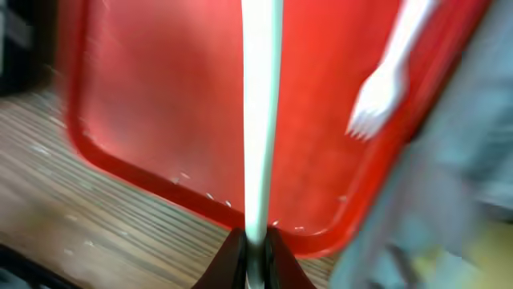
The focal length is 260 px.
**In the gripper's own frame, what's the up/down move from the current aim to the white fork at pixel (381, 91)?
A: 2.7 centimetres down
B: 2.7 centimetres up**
B

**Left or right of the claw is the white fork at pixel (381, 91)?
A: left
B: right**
B

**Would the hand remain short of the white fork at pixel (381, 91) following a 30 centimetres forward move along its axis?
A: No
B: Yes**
A

